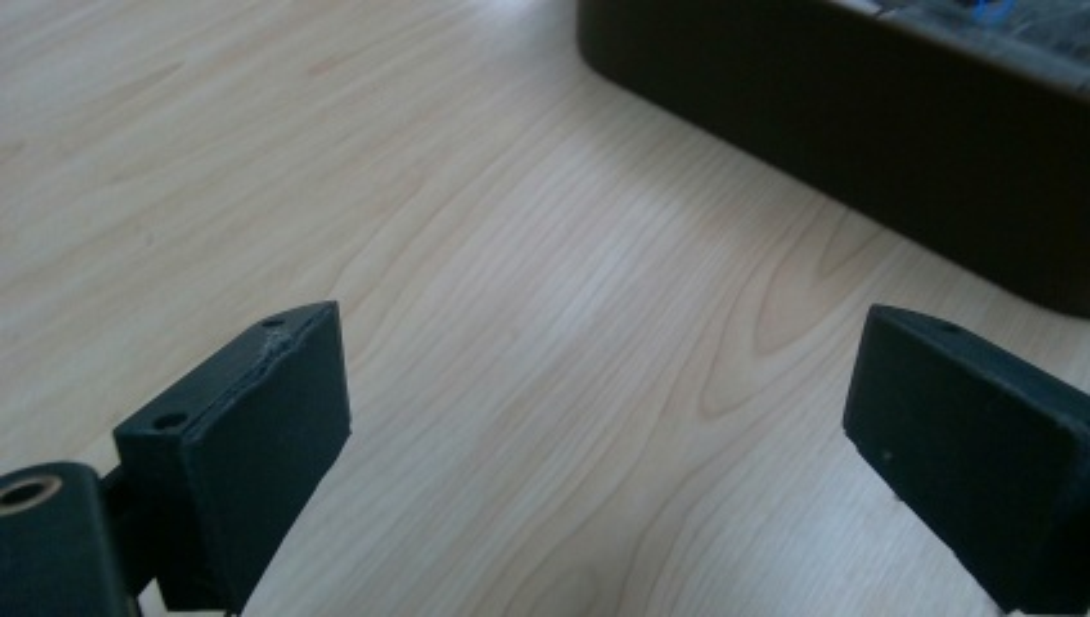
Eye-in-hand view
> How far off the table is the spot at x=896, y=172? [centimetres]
2.3
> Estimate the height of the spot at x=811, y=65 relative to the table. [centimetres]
4.4
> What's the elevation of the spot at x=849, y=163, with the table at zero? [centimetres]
1.8
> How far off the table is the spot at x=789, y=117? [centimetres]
2.4
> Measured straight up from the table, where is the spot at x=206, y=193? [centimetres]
0.0
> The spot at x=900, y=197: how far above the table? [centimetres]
1.5
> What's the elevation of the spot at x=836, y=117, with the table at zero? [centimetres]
3.1
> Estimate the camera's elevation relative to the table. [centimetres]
15.5
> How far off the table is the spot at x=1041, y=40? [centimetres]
4.9
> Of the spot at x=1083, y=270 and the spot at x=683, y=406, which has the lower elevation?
spot at x=683, y=406
